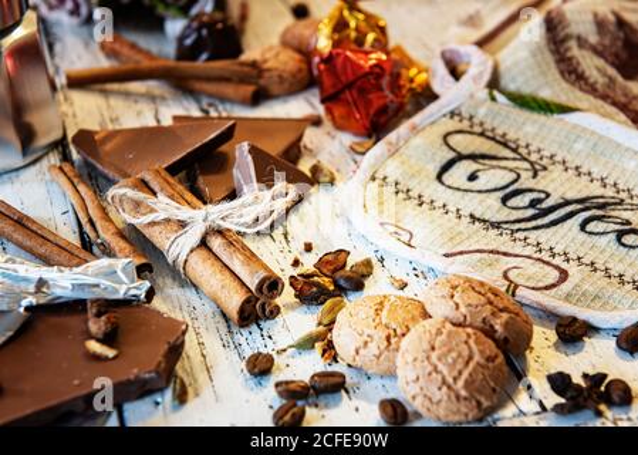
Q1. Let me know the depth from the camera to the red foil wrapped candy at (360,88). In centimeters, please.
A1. 56.7 cm

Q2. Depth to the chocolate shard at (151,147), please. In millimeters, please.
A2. 533 mm

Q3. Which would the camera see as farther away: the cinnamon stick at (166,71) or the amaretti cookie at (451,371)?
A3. the cinnamon stick

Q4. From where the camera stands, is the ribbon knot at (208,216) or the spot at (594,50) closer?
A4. the ribbon knot at (208,216)

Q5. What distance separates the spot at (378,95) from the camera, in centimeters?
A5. 56.8 cm

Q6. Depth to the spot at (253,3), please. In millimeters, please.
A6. 692 mm

